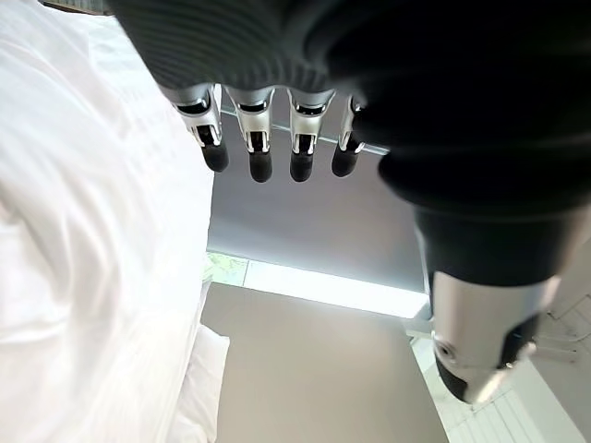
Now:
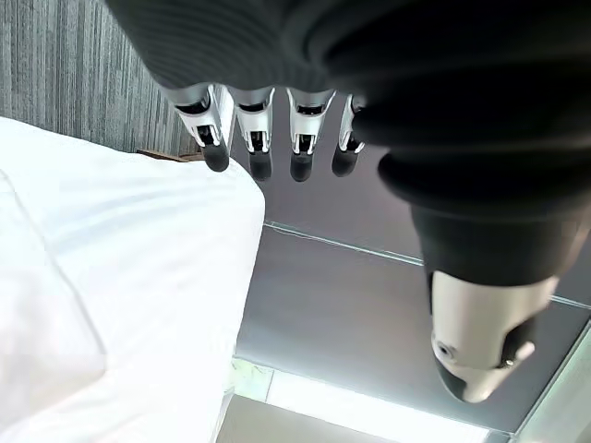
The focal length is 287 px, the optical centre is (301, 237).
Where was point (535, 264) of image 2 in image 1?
on the gripper
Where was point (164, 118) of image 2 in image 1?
out of view
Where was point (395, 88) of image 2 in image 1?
on the gripper
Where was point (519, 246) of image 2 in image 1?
on the gripper
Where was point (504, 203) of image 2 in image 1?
on the gripper
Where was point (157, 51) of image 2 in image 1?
on the gripper
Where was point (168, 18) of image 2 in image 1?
on the gripper
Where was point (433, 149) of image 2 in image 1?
on the gripper
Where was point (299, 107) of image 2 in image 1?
on the gripper
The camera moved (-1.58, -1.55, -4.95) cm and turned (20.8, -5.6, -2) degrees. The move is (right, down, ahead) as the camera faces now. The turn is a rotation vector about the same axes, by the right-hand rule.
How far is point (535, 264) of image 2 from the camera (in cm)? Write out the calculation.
Match in image 1: it moves with the camera, so can't triangulate
Depth ≈ 7.0 cm
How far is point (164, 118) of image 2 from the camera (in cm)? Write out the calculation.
Match in image 1: out of view, so can't triangulate
Depth ≈ 121.5 cm
